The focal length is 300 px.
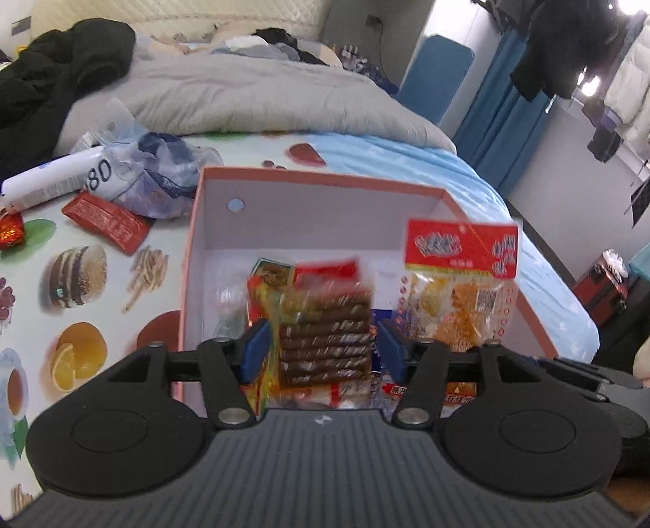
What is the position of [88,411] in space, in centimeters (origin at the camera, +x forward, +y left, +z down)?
(4.8, 5.6, 3.7)

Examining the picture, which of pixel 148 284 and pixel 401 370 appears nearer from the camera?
pixel 401 370

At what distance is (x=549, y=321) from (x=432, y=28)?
5.462 ft

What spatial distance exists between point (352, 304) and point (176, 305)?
22.4 cm

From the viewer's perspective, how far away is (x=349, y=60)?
1.649 m

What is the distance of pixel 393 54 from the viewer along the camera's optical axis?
154.2cm

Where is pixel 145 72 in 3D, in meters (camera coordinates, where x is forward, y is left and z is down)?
(0.495, 0.397, -0.403)

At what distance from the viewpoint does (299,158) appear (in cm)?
55.2

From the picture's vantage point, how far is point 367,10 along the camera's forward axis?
1.464 m

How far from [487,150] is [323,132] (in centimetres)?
177.3

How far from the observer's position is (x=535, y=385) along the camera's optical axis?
0.199ft

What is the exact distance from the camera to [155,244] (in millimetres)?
336

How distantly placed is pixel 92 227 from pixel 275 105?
0.434 metres

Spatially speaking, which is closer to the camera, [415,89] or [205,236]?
[205,236]

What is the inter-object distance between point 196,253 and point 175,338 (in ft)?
0.314

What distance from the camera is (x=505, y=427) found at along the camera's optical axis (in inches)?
1.94

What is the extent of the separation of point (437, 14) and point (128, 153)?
5.763 ft

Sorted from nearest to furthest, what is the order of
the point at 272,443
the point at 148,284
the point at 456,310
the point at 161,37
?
the point at 272,443
the point at 456,310
the point at 148,284
the point at 161,37

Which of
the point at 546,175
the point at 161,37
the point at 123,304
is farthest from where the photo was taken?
the point at 546,175

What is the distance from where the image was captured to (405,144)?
70.9 cm

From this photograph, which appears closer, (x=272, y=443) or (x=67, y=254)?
(x=272, y=443)

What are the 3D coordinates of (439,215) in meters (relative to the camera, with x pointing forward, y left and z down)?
(0.380, -0.152, -0.053)

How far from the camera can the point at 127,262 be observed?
0.306 meters
